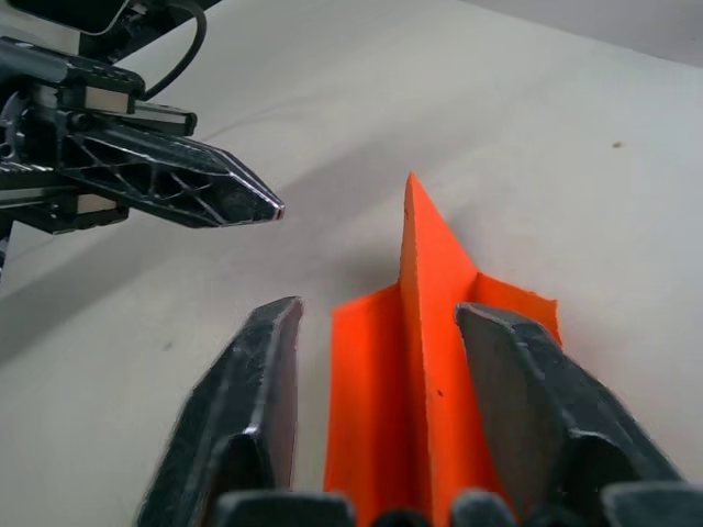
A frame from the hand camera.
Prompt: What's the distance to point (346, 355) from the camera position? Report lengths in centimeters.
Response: about 14.6 centimeters

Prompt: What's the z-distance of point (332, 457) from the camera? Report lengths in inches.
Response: about 5.1 inches

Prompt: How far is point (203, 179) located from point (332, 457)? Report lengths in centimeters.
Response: about 9.5 centimeters

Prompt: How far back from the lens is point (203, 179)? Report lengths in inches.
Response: about 5.4 inches

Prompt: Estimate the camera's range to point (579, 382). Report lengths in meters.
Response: about 0.066 meters

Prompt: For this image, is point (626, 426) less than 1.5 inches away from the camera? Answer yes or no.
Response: no

